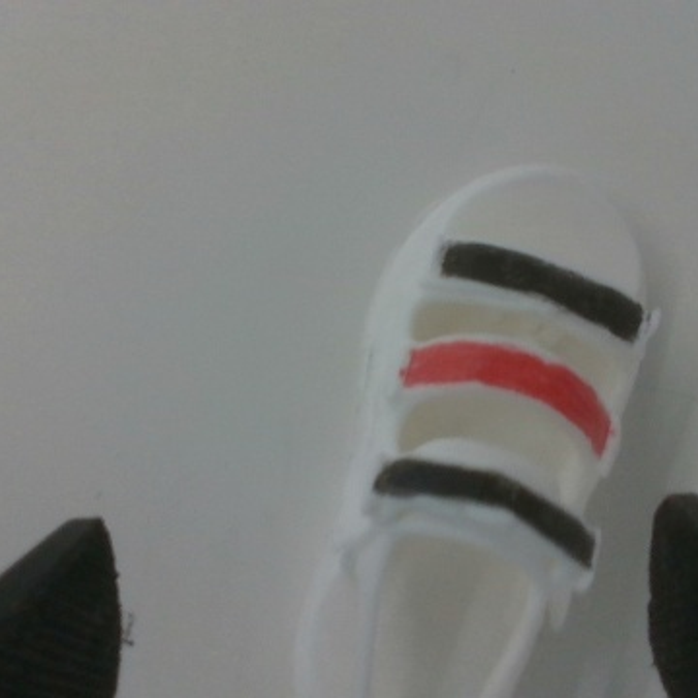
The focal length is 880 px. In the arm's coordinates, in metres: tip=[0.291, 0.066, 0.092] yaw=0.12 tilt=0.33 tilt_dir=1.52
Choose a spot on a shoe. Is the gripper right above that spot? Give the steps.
Shoe: pixel (491, 410)
Spot straight below the gripper: (379, 525)
Error right in the picture ≈ 0.020 m
Error up in the picture ≈ 0.019 m
Picture right, in the arm's axes = (cos(yaw), sin(yaw)) = (cos(0.12), sin(0.12)) = (0.993, 0.120)
Picture up, in the arm's axes = (-sin(yaw), cos(yaw)) = (-0.120, 0.993)
Move = error right × picture right + error up × picture up = 0.020 × (0.993, 0.120) + 0.019 × (-0.120, 0.993) = (0.018, 0.021) m
Goal = tip + move = (0.291, 0.066) + (0.018, 0.021) = (0.309, 0.087) m
Length of the move = √(0.018² + 0.021²) = 0.028 m
Lined up (within 0.02 m)? 0.028 ≥ 0.02, so no
